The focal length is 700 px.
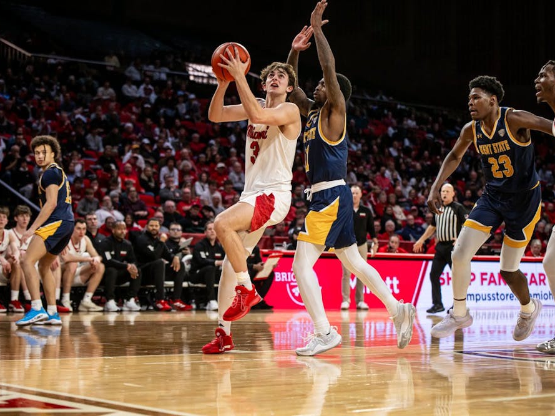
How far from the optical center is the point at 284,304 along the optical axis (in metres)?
12.9

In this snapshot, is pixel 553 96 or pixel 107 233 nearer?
pixel 553 96

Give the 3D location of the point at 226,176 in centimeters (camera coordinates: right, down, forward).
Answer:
(-127, -79, 1750)

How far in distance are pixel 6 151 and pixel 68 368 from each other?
11742 mm

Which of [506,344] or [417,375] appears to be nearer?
[417,375]

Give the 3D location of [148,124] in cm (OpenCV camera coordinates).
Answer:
(-328, -213, 1793)

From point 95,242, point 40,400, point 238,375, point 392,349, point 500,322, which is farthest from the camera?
point 95,242

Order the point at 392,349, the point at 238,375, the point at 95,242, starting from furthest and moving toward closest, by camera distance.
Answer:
the point at 95,242, the point at 392,349, the point at 238,375

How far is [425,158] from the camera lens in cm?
2316

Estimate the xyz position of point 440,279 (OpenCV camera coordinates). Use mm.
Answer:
(3147, 1386, 13536)

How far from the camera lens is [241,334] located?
698 centimetres

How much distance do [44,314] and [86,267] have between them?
360cm

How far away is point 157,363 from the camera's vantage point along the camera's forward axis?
14.7 ft

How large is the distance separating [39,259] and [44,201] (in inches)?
28.8

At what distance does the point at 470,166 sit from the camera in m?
23.4

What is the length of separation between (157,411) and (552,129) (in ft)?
13.2

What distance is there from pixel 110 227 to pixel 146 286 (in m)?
1.23

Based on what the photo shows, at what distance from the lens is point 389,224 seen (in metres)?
15.6

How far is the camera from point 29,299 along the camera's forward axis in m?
11.1

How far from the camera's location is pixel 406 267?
13877 millimetres

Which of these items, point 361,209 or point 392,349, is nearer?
point 392,349

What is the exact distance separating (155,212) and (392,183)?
8883 millimetres

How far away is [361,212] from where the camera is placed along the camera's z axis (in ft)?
41.4
